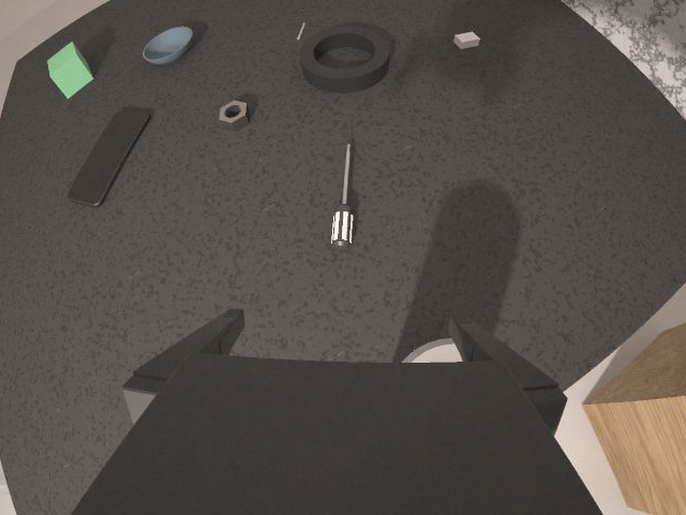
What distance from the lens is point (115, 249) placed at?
36.4 centimetres

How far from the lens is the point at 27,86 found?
52.6 centimetres

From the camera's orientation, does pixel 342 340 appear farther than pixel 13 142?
No

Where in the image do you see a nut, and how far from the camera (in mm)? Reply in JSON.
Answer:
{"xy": [233, 111], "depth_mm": 411}

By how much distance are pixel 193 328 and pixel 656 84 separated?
72.6cm

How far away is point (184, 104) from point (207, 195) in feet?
0.518

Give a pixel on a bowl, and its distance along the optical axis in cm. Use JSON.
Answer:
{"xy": [168, 45], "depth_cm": 48.7}

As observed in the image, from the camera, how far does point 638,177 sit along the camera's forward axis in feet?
1.165

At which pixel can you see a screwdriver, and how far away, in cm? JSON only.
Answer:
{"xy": [343, 215], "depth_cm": 34.0}

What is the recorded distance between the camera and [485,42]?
447 mm

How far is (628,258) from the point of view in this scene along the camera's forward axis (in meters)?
0.321

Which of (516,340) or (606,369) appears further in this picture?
(606,369)

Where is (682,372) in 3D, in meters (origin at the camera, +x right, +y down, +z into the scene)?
(0.913, 0.311, 0.696)

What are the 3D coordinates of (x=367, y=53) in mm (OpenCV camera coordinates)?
(31, -267, 445)

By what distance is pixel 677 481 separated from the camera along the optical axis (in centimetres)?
62.9

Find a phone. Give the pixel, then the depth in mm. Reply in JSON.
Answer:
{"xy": [107, 158], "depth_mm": 405}

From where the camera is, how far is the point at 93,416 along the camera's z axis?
0.298m

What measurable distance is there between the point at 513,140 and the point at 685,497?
114.1cm

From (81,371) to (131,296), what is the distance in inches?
3.93

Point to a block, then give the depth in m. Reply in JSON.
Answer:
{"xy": [466, 40], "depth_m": 0.432}

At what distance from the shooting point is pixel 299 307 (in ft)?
1.077

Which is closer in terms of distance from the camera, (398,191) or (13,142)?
(398,191)
